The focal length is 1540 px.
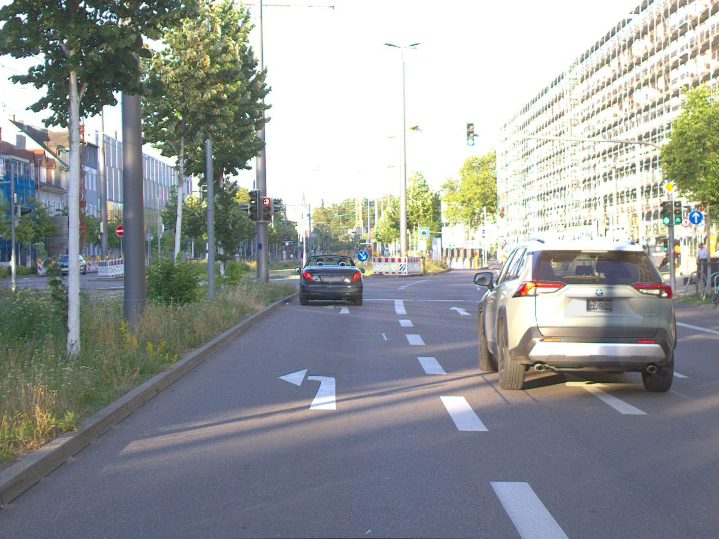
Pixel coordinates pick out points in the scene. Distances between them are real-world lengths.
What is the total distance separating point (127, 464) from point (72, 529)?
2.54 m

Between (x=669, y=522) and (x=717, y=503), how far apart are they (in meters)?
0.74

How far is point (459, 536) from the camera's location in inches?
328

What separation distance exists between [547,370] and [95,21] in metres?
7.34

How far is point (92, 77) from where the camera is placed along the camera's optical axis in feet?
59.7

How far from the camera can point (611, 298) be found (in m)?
15.4

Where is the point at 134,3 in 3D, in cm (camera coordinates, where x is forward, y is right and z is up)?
(1889, -277, 325)

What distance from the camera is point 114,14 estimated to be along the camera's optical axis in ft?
62.1

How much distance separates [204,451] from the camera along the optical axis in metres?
11.6

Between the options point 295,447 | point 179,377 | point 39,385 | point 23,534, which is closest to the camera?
point 23,534

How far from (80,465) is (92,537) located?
2.69 meters

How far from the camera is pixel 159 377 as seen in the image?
16592mm

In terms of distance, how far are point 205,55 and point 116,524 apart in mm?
19865

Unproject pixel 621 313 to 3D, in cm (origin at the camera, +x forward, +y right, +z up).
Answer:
(1544, 262, -44)

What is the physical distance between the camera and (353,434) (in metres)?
12.9

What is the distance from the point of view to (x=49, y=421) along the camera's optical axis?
11.5 metres

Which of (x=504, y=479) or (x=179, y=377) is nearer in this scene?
(x=504, y=479)

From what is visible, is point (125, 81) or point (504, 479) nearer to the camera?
point (504, 479)

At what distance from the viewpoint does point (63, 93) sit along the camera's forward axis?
19.2m

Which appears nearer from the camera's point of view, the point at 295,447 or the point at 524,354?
the point at 295,447

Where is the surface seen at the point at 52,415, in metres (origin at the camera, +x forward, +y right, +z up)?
(11.38, -2.27, -1.07)

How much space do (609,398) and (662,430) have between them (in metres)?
2.88

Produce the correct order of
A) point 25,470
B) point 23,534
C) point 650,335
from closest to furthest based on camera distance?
point 23,534, point 25,470, point 650,335
